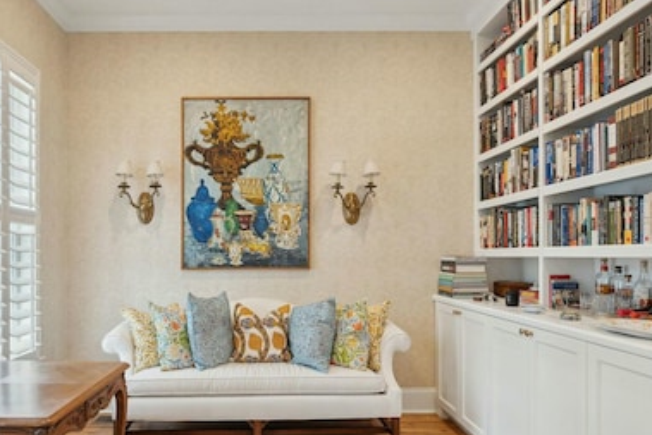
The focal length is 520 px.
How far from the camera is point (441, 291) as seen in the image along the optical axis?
417 cm

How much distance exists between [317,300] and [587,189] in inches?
80.2

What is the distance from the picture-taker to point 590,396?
2297 millimetres

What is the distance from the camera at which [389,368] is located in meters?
3.53

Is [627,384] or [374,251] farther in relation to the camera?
[374,251]

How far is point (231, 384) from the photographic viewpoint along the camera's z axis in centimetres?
328

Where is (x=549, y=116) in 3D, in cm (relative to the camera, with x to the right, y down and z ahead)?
(131, -59, 331)

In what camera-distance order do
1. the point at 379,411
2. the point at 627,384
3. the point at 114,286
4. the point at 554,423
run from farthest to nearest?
the point at 114,286, the point at 379,411, the point at 554,423, the point at 627,384

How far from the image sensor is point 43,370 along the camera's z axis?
2.19 meters

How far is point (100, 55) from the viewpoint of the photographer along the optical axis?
4170 millimetres

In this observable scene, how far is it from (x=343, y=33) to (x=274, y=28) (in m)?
0.56

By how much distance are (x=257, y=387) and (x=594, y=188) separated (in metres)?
2.36

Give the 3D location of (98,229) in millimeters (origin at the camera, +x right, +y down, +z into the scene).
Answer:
(-1841, 99, 4059)

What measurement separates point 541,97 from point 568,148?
43 centimetres

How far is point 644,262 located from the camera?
283 cm

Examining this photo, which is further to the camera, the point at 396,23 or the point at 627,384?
the point at 396,23

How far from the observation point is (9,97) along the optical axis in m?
3.13

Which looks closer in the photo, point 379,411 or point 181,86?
point 379,411

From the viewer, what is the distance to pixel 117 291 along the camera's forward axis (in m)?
4.05

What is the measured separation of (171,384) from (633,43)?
3105mm

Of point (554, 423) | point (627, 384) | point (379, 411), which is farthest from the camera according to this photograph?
point (379, 411)

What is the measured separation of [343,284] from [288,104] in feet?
5.01

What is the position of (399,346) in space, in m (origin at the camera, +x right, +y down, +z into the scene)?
(0.49, 0.88, 3.56)
